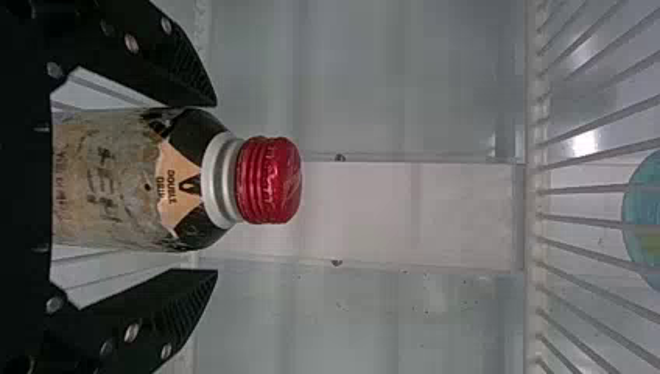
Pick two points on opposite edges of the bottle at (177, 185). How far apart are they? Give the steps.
Actual size ≈ 6.2 cm
Opposite edges: (177, 109), (177, 250)
Size in pixels = 250 - 109 = 141 px
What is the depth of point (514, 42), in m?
0.267
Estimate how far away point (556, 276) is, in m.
0.226
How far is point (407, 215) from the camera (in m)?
0.279
